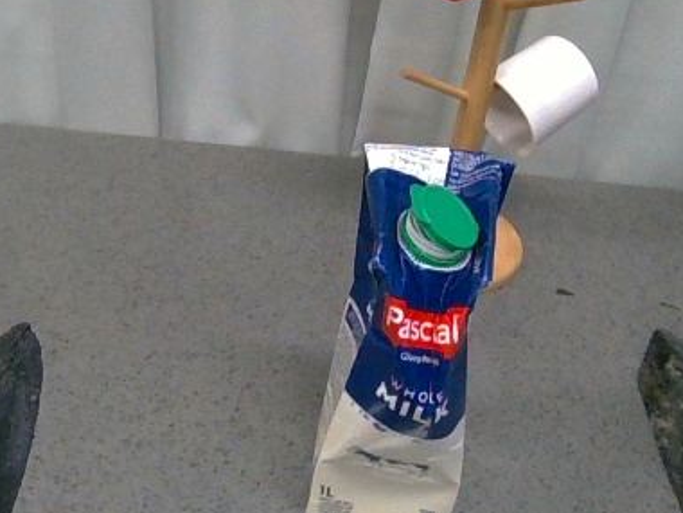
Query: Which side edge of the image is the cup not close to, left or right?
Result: left
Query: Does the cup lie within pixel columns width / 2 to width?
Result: yes
